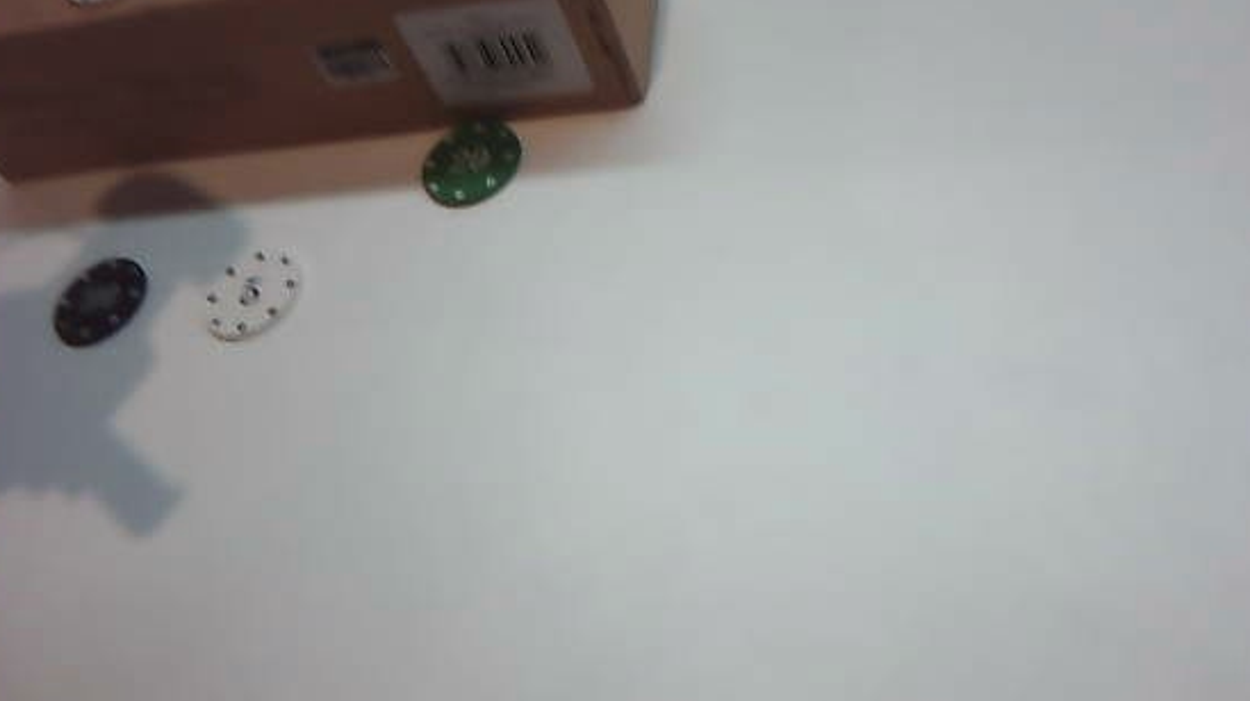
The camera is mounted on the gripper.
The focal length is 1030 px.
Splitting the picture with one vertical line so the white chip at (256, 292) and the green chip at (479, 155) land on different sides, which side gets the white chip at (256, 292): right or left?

left

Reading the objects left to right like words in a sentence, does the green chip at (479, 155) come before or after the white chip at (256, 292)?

after

